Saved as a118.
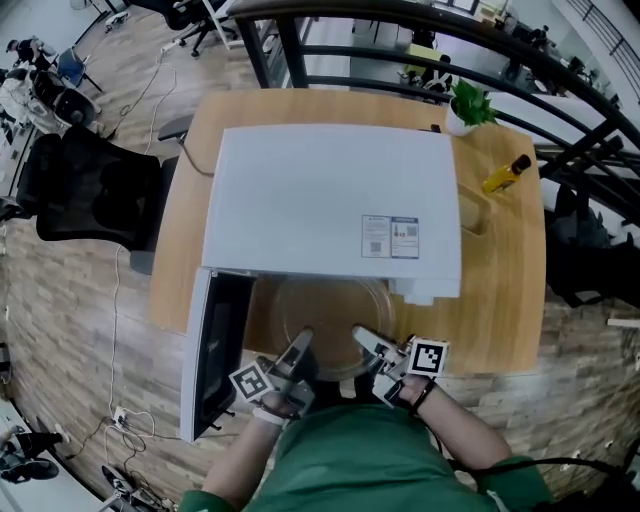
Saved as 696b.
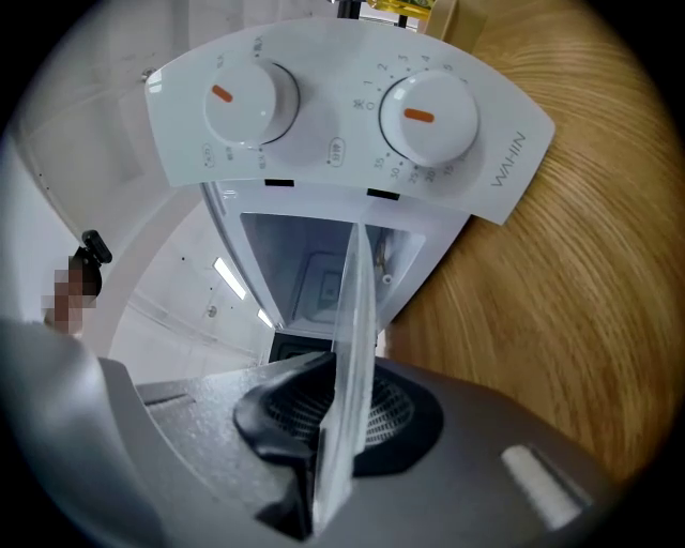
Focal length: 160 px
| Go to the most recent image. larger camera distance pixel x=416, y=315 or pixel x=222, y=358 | Pixel x=222, y=358. |
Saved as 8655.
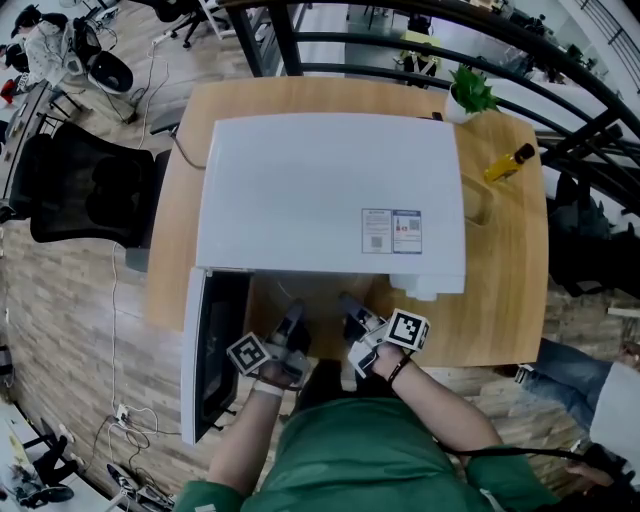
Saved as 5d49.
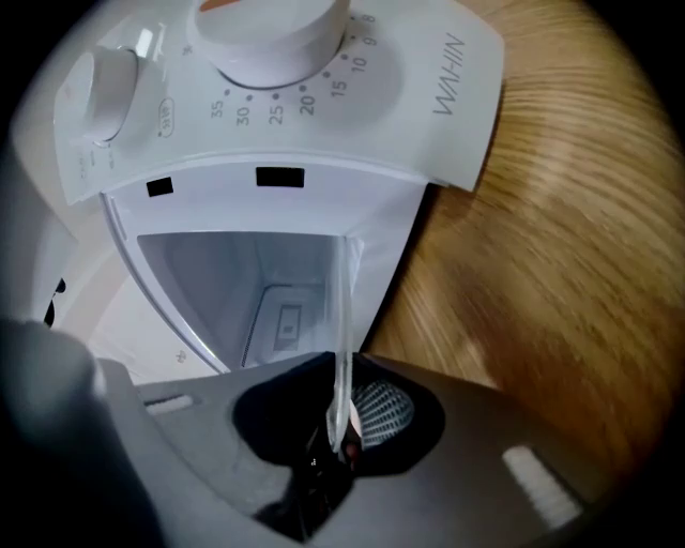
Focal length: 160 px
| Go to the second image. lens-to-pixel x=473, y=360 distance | 11.0 cm. |
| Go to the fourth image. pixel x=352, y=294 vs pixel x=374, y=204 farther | Pixel x=352, y=294. |
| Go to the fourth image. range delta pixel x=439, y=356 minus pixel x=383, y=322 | -8.7 cm. |
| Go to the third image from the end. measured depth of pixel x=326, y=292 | 44.6 cm. |
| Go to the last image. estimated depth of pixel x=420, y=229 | 11.8 cm. |
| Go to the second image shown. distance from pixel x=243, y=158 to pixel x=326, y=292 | 39.6 cm. |
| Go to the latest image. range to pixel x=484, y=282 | 6.5 cm. |
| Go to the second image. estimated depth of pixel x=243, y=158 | 6.7 cm. |
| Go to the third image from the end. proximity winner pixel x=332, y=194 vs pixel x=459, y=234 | Pixel x=332, y=194. |
